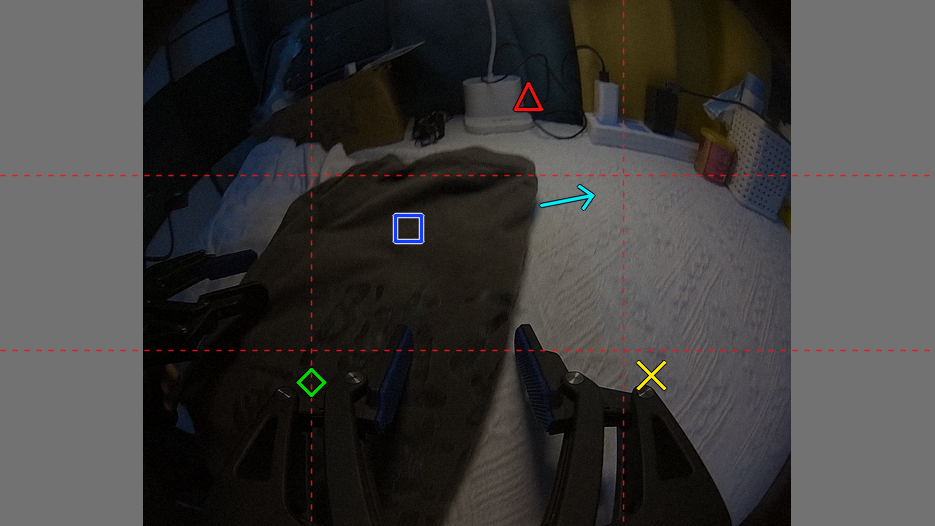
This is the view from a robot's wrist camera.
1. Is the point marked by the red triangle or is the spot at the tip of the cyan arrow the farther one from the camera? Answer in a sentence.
The point marked by the red triangle sits farther back.
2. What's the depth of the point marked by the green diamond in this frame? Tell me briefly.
Estimated at 0.107 meters.
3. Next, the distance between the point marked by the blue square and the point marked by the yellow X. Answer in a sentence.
The distance is about 0.189 meters.
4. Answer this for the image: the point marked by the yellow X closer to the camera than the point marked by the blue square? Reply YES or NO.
YES
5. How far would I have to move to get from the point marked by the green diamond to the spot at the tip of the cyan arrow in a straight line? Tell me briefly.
Estimated: 0.254 meters.
